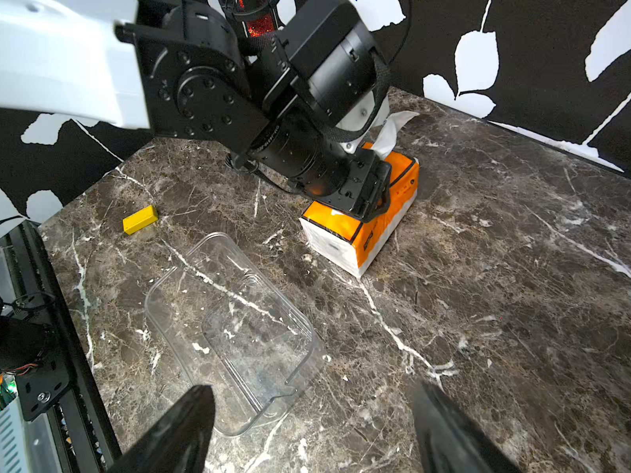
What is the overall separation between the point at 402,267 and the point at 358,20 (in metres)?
0.276

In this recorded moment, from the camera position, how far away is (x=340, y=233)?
0.323m

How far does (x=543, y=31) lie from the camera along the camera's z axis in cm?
37.2

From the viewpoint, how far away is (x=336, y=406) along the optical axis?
305mm

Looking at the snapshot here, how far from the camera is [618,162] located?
15.95 inches

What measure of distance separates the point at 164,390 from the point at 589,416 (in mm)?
483

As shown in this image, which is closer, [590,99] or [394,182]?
[394,182]

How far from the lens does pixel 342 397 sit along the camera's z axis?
0.309 meters

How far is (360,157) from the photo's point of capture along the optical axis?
28.8cm

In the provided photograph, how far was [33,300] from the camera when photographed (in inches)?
17.33

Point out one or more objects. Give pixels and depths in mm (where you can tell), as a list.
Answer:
- tissue box (367, 233): 335 mm
- white sheet (391, 131)
- yellow block (140, 219): 482 mm

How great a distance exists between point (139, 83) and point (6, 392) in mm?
516

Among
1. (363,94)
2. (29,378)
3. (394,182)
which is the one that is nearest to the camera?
(363,94)

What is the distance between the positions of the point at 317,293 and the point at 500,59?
441mm

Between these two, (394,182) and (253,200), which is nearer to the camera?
(394,182)

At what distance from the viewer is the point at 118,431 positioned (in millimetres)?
329

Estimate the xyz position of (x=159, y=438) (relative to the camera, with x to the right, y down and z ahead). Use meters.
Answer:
(-0.040, 0.049, 0.066)

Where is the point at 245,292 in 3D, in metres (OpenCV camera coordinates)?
(-0.105, 0.079, 0.393)
